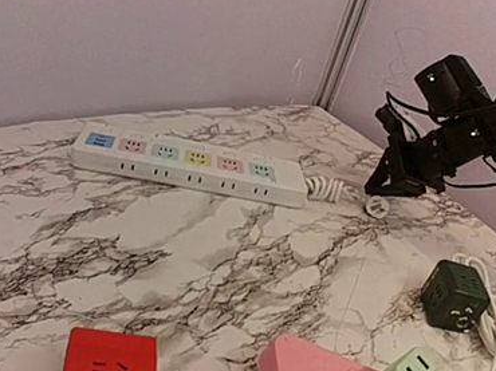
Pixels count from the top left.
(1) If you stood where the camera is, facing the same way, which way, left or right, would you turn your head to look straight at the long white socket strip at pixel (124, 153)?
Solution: left
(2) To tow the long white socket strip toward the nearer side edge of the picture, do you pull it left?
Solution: yes
